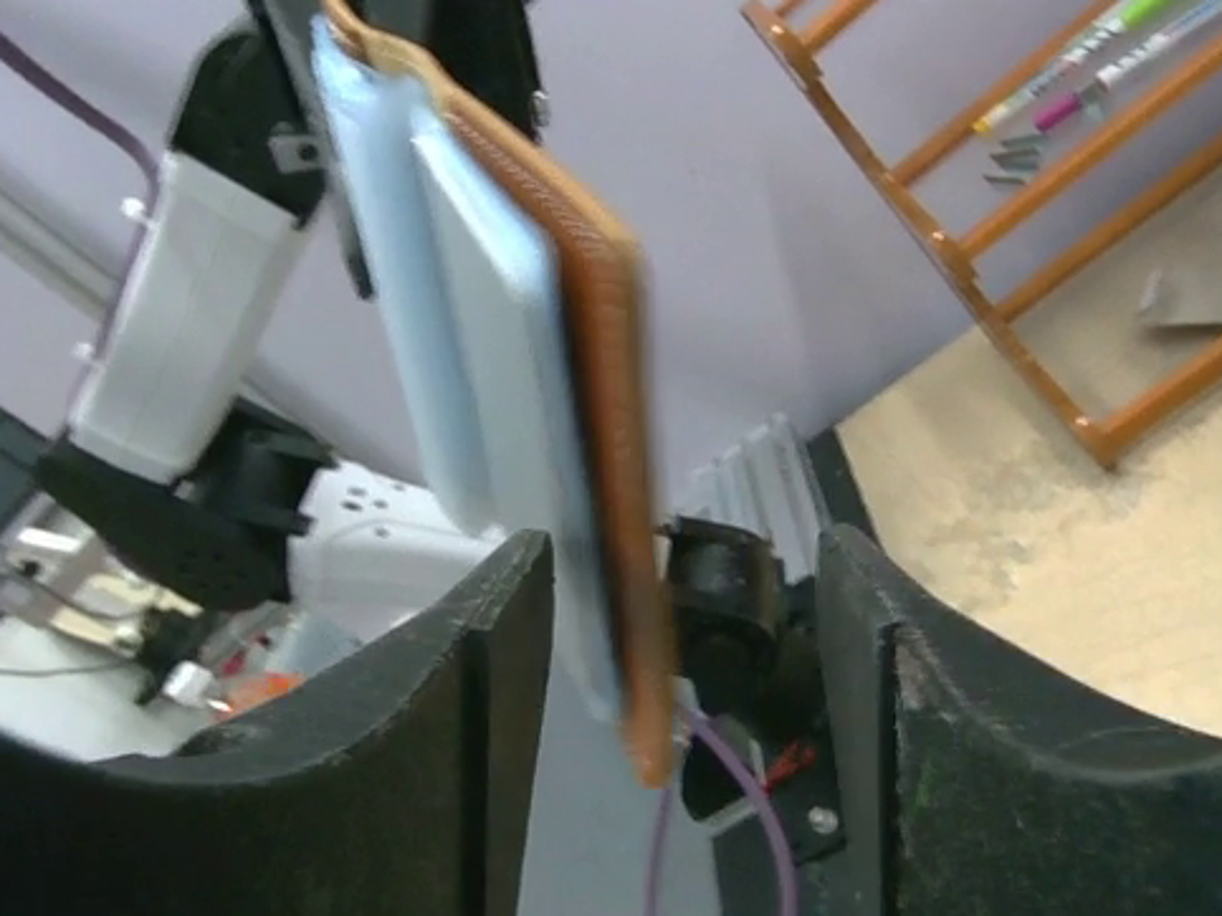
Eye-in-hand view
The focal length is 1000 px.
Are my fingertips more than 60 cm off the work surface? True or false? False
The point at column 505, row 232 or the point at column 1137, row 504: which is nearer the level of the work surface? point at column 1137, row 504
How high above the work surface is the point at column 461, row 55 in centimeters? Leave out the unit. 42.4
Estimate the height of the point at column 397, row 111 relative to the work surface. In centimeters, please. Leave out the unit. 43.5
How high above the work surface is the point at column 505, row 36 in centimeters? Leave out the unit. 41.9
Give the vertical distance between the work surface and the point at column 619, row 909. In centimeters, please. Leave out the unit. 0.0
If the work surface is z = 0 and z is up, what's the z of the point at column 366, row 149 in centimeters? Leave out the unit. 43.4
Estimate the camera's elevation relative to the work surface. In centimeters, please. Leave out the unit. 45.1
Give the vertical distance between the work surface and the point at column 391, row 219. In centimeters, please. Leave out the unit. 42.3
